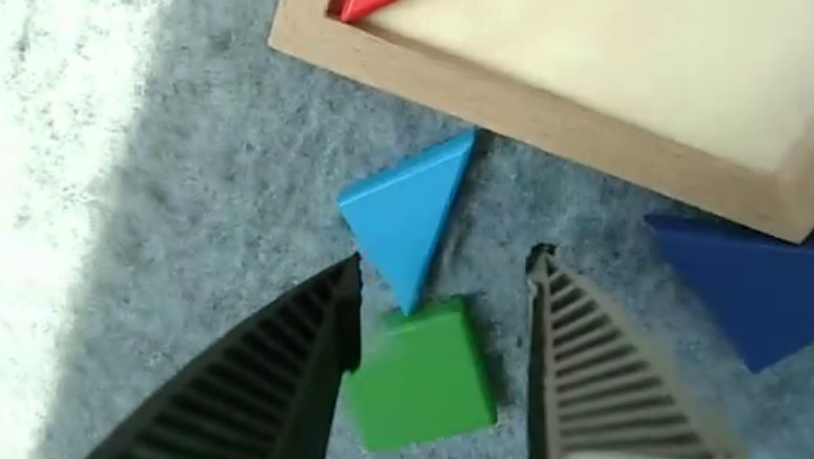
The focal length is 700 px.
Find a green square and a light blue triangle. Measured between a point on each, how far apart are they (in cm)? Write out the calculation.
Green square: at (420, 375), depth: about 17.0 cm
Light blue triangle: at (409, 209), depth: about 15.5 cm
Difference across the image: about 4.1 cm
Depth difference = 17.0 - 15.5 = 1.5 cm
Distance = sqrt(difference across the image^2 + depth difference^2) = sqrt(4.1^2 + 1.5^2) = 4.4 cm
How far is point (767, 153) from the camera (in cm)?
14.9
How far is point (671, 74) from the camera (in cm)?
14.5
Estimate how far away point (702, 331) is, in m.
0.170
